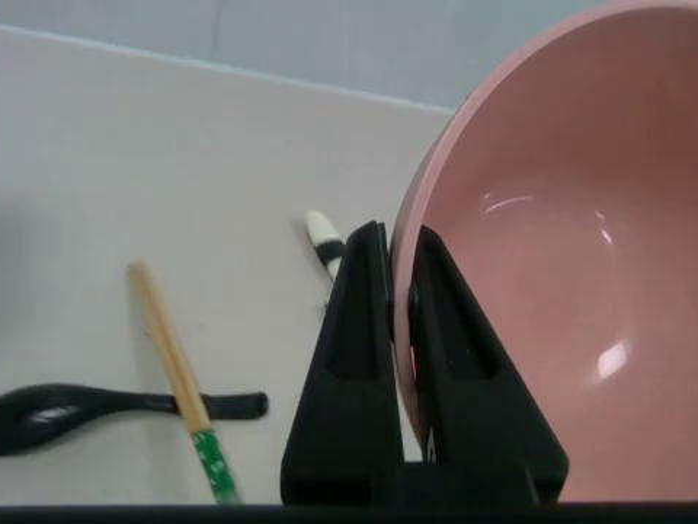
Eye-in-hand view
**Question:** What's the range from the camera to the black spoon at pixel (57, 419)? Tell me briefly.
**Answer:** 26.8cm, roughly.

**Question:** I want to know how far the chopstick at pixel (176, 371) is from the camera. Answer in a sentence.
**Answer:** I'd say 31.1cm.

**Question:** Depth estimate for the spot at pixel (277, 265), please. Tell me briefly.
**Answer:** About 44.0cm from the camera.

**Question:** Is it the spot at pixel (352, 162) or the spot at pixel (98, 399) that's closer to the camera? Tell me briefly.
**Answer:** the spot at pixel (98, 399)

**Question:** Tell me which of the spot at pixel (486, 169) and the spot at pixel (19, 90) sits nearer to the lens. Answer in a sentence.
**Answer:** It looks like the spot at pixel (486, 169) is nearer.

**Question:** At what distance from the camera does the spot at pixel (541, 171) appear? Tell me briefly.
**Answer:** About 15.3cm from the camera.

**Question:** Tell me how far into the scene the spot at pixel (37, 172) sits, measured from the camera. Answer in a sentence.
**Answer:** That's 43.1cm.

